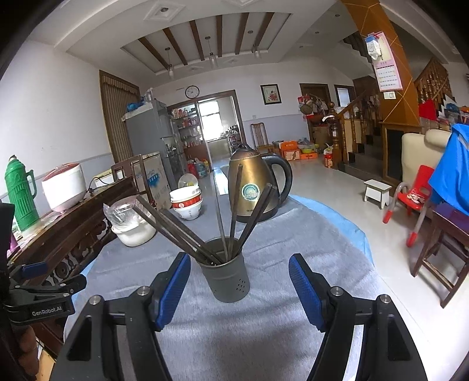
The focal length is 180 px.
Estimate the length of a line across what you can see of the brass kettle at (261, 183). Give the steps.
True size ≈ 20.3 cm
Opposite edges: (228, 183), (291, 183)
Size in the image = 291 - 228 = 63 px
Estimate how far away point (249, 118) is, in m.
4.295
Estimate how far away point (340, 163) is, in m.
2.776
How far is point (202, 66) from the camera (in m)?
3.273
